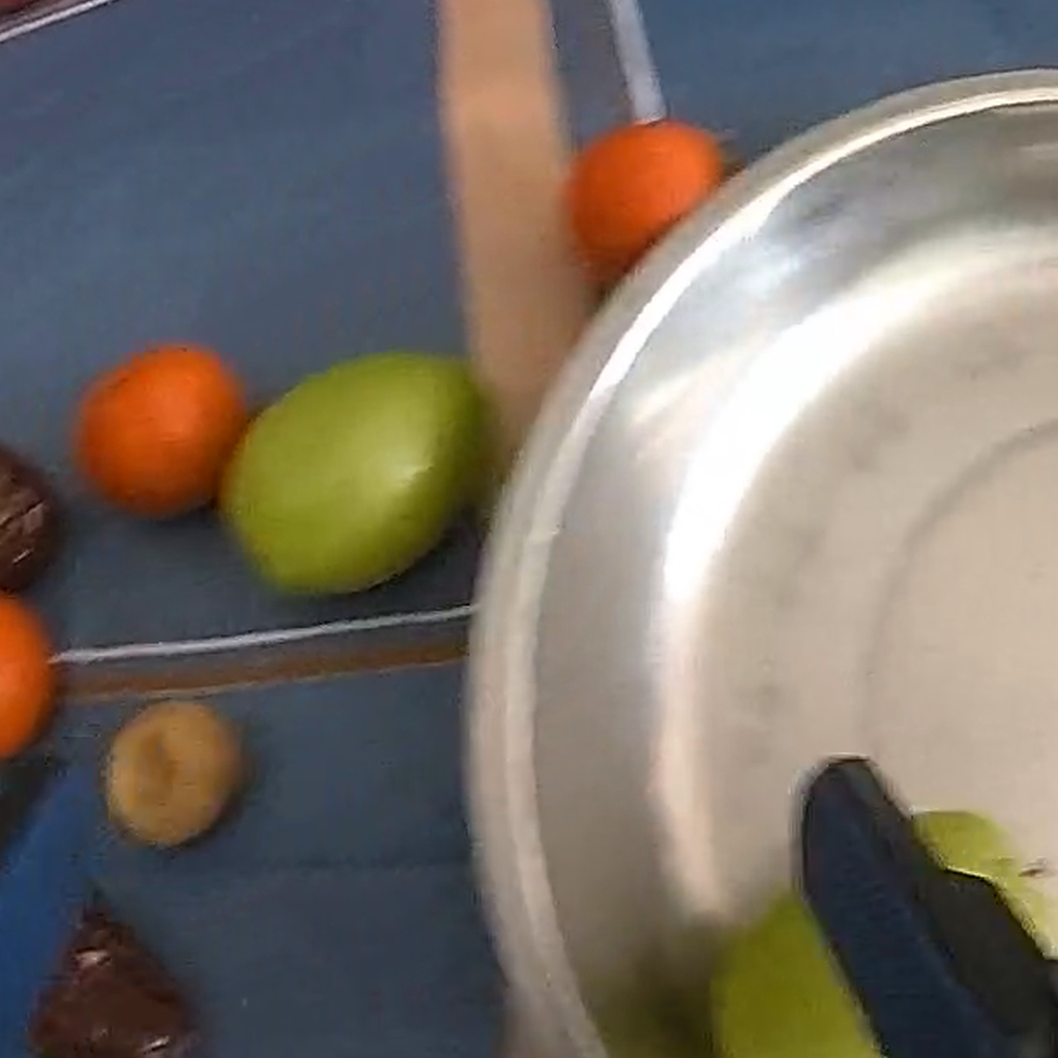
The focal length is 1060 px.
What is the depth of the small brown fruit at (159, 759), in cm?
18.3
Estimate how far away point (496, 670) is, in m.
0.155
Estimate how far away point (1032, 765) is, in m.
0.155
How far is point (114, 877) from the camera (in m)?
0.188
